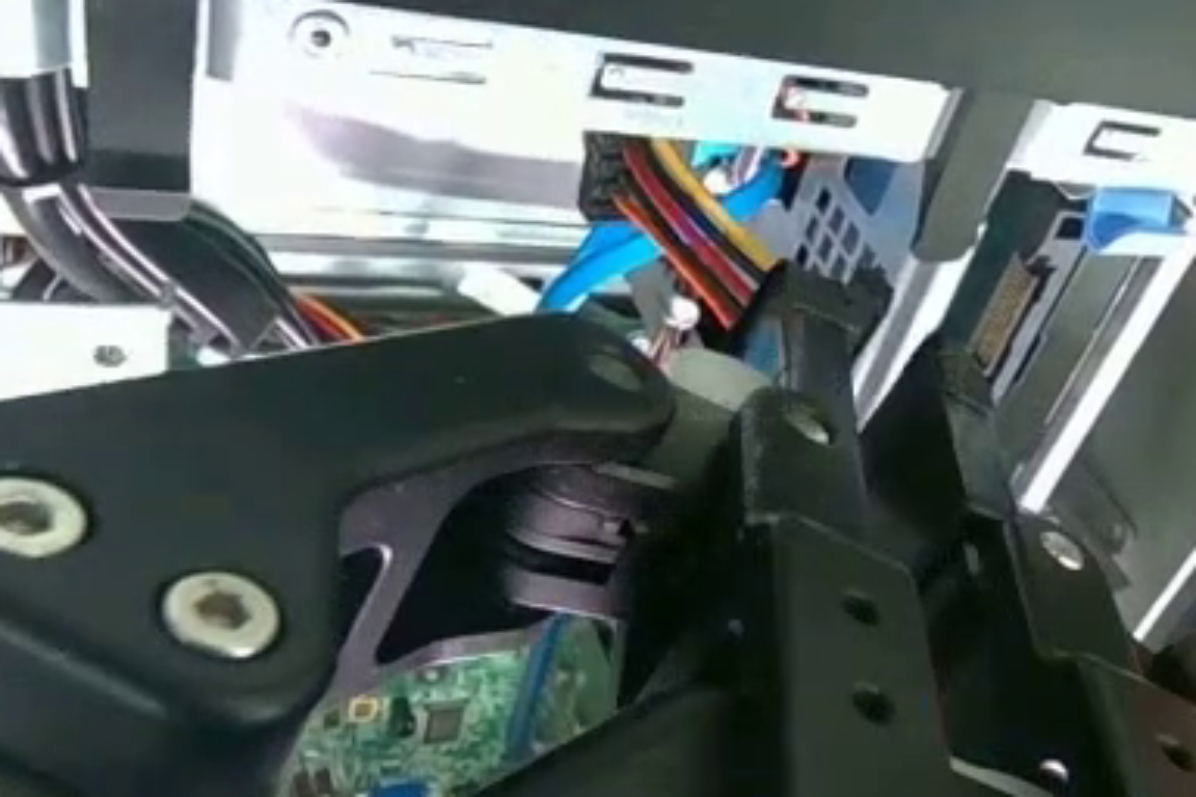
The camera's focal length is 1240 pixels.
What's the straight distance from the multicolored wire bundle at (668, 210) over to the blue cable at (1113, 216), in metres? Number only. 0.071
